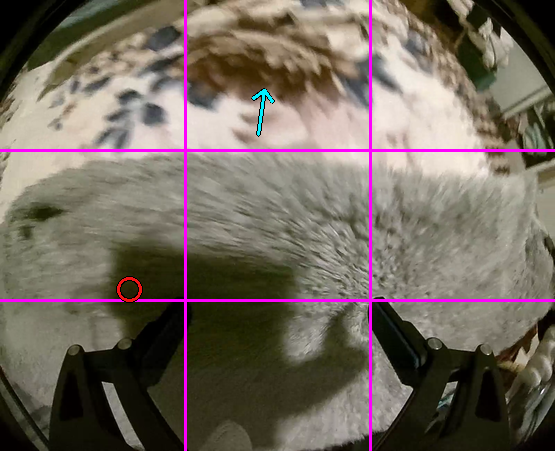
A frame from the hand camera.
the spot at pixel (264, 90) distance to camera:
10.5 centimetres
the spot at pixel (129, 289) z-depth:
10.1 centimetres
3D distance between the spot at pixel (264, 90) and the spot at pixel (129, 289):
14.3 centimetres
